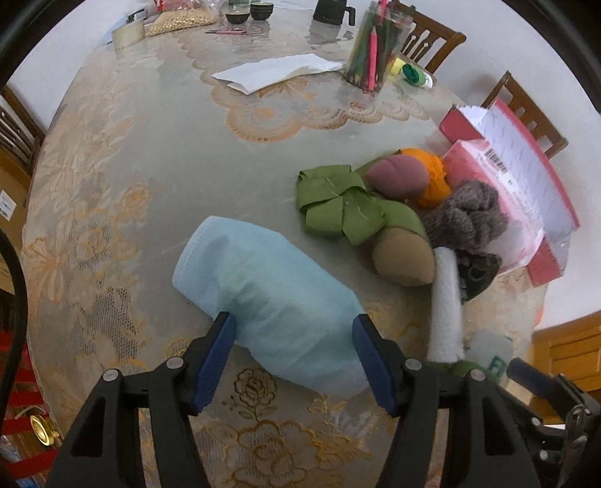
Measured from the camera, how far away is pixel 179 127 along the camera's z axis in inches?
7.18

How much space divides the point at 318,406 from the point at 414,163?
0.616ft

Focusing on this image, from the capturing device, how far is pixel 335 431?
11.1 cm

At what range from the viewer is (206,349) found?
0.264ft

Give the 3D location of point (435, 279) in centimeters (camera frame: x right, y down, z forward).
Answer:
(8.8, 2.2, 13.2)

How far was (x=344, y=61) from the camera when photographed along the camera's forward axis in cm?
30.9

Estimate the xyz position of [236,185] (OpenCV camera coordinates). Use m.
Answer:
(-0.047, -0.044, 0.166)

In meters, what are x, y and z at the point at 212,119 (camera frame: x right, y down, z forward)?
(-0.083, -0.122, 0.192)

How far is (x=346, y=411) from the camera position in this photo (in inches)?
4.62

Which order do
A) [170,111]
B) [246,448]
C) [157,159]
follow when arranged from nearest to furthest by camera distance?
1. [246,448]
2. [157,159]
3. [170,111]

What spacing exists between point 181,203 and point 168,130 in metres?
0.094

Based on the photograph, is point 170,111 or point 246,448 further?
point 170,111

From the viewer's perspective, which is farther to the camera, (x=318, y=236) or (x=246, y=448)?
(x=318, y=236)

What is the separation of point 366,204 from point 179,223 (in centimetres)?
12.5

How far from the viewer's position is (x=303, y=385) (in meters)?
0.112

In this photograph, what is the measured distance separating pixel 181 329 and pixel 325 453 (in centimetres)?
12.2

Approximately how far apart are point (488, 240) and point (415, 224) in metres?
0.055

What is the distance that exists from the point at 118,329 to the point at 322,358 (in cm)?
13.0

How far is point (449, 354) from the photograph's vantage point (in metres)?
0.111

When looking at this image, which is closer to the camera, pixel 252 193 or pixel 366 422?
pixel 366 422

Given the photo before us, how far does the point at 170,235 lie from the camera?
141 millimetres

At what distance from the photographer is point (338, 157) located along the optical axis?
196mm

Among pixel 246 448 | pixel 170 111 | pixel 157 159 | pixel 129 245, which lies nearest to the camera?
pixel 246 448
